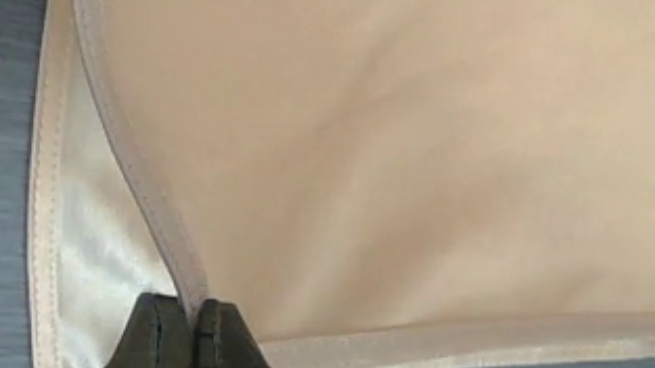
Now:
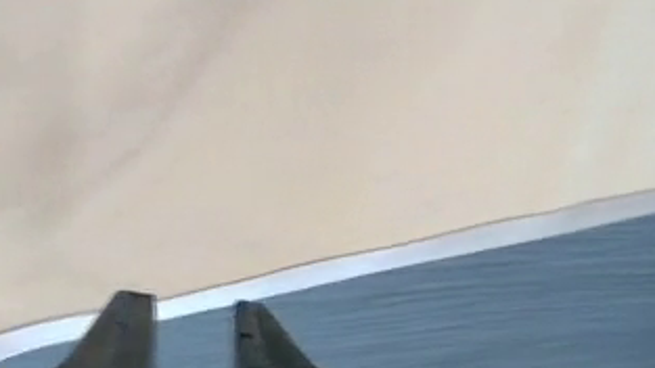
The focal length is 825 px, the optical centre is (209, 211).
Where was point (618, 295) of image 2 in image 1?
out of view
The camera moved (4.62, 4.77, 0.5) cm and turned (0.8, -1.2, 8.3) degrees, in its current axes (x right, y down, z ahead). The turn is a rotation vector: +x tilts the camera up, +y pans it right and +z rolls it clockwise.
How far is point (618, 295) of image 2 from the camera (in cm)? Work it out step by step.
Match in image 1: out of view, so can't triangulate
Depth ~ 36.6 cm
